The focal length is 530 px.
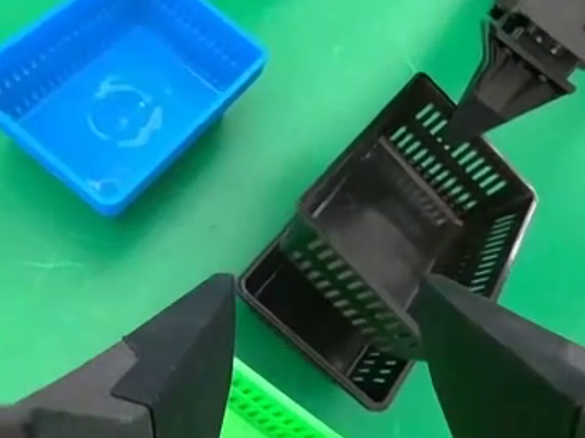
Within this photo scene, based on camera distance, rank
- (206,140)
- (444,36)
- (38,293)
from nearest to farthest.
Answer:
(38,293)
(206,140)
(444,36)

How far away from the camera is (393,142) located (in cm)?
41.0

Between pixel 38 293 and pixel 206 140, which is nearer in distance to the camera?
pixel 38 293

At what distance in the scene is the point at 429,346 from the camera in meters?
0.101

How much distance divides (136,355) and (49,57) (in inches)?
12.41

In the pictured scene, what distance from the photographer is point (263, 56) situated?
0.345m

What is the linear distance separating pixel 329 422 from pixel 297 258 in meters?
0.116

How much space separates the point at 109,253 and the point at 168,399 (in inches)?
11.57

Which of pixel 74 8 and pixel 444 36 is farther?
pixel 444 36

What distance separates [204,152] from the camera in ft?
1.267

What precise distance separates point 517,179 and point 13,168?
1.138ft

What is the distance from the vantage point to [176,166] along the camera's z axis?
1.232 ft

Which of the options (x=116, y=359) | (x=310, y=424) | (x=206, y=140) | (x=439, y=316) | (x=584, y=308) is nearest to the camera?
(x=116, y=359)

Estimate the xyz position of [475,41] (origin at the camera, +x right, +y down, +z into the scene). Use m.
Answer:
(0.179, -0.175, 0.519)

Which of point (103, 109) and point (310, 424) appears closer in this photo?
point (310, 424)

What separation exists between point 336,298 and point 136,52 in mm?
230

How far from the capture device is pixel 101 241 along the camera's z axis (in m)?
0.341

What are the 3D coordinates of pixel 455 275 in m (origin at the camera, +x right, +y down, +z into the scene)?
(0.115, 0.040, 0.377)

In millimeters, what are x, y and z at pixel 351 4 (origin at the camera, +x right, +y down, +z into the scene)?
(54, -199, 485)

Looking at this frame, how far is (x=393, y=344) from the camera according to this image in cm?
31.6

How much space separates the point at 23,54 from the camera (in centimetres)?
30.7

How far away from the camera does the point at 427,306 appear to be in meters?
0.102

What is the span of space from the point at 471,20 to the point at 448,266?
278 mm
